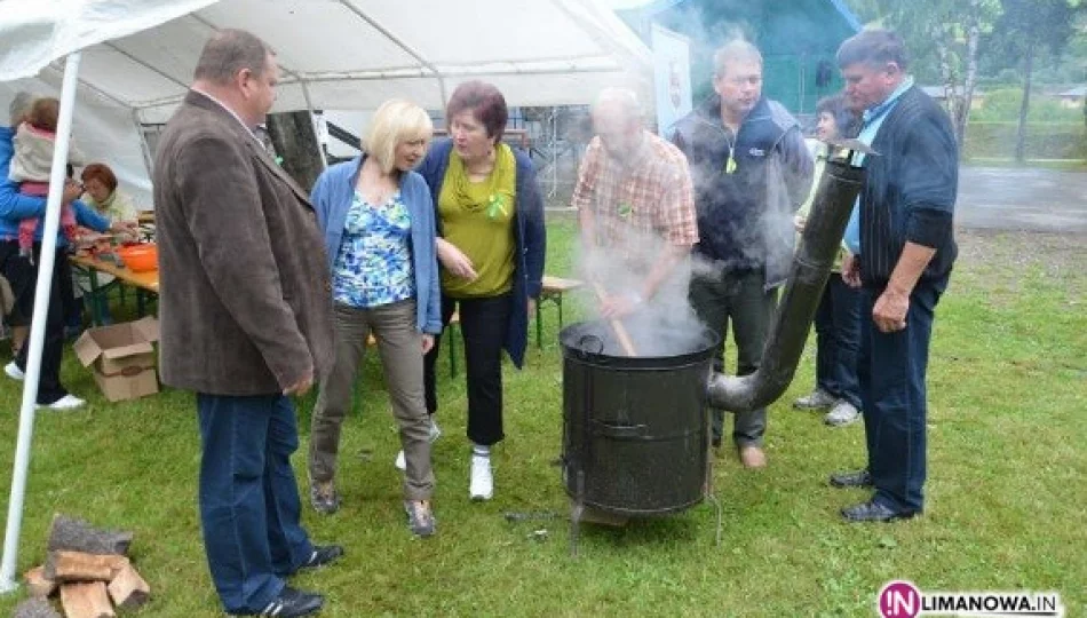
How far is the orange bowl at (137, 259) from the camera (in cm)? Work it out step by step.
Endpoints: (117, 254), (157, 254)
Real span ≈ 27.4 cm
Apparent span = 157 - 117 = 40 px
Focal length ≈ 820 px
Distance = focal length × real span / apparent span = 820 × 27.4 / 40 = 561.7 cm
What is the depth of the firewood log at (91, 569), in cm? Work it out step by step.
Endpoints: (46, 562), (128, 562)
Real span ≈ 30.3 cm
Apparent span = 128 - 46 = 82 px
Distance = focal length × real span / apparent span = 820 × 30.3 / 82 = 303.0 cm
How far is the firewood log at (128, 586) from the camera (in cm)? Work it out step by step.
Endpoints: (118, 569), (145, 603)
Real span ≈ 15.6 cm
Apparent span = √((145 - 118)² + (603 - 569)²) = 43 px
Distance = focal length × real span / apparent span = 820 × 15.6 / 43 = 297.5 cm
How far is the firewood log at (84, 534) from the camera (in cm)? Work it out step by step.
Endpoints: (49, 532), (133, 537)
Real span ≈ 32.7 cm
Apparent span = √((133 - 49)² + (537 - 532)²) = 84 px
Distance = focal length × real span / apparent span = 820 × 32.7 / 84 = 319.2 cm
